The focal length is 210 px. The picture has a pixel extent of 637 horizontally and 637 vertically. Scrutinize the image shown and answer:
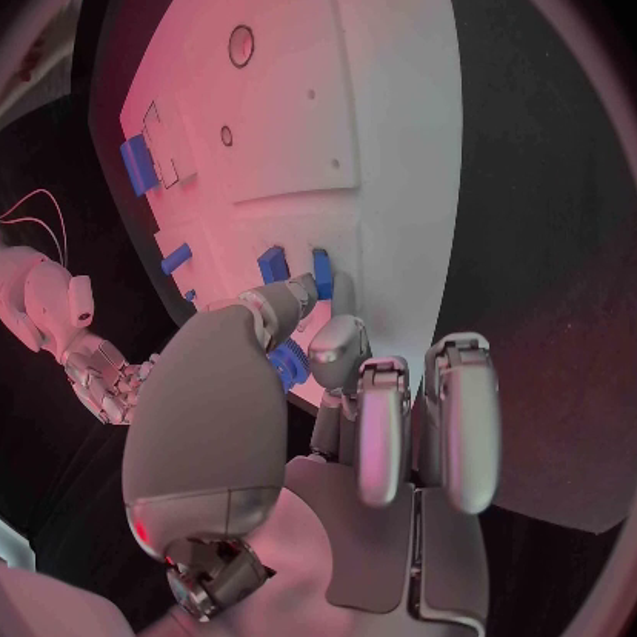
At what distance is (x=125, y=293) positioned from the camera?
524 mm

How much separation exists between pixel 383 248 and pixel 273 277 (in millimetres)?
76

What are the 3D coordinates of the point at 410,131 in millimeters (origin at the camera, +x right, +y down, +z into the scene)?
(43, -70, 78)

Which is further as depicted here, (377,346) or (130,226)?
(130,226)

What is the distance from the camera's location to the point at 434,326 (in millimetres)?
124

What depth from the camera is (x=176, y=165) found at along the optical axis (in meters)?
0.143

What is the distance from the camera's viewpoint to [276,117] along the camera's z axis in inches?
3.85

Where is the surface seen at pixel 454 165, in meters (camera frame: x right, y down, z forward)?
(0.063, -0.057, 0.076)

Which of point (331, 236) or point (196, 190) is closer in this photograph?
point (331, 236)

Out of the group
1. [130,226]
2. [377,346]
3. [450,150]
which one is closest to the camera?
[450,150]

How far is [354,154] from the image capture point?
9.4cm

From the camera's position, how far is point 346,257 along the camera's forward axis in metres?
0.130

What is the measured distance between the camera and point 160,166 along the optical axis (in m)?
0.155

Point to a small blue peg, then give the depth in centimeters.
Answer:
(288, 362), 22.4 centimeters

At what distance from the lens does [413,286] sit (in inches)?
4.71

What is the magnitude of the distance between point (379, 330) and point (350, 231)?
63 mm

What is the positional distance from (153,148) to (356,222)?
229mm

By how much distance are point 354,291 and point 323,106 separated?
0.296 ft
